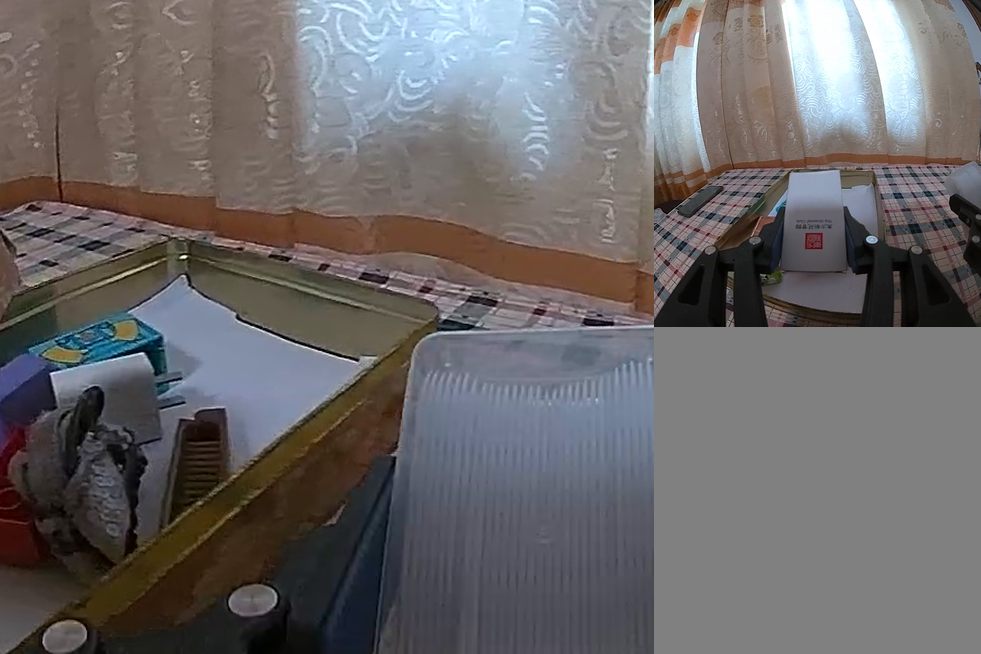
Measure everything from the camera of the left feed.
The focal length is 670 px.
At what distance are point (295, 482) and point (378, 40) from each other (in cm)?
36.2

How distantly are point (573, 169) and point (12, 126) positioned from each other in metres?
0.597

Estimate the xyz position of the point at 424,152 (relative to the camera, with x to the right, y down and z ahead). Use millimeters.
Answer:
(73, -136, 508)

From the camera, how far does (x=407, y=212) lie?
53.1cm

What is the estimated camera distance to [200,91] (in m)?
0.567

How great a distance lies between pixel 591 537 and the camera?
3.74 inches

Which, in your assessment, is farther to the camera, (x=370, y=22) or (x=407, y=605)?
(x=370, y=22)

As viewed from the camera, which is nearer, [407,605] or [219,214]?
[407,605]

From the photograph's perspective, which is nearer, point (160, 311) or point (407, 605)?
point (407, 605)

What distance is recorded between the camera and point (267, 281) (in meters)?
0.398

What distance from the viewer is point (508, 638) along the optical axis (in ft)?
0.297

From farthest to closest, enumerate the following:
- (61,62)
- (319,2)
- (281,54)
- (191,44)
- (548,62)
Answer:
(61,62)
(191,44)
(281,54)
(319,2)
(548,62)

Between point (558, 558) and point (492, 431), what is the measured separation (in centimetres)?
2.6

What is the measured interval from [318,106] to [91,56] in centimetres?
27.6

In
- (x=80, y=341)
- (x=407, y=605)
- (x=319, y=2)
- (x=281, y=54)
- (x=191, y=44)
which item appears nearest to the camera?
(x=407, y=605)

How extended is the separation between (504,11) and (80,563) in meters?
0.424

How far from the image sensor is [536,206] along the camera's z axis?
1.505 ft

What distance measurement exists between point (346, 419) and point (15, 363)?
0.512 feet

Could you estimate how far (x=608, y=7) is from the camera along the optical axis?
36.3 cm

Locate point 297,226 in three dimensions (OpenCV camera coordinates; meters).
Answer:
(-0.026, -0.083, 0.559)

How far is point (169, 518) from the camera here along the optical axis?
9.24 inches

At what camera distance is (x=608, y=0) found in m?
0.360

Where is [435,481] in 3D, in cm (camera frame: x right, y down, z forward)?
(1.7, 2.6, 11.0)
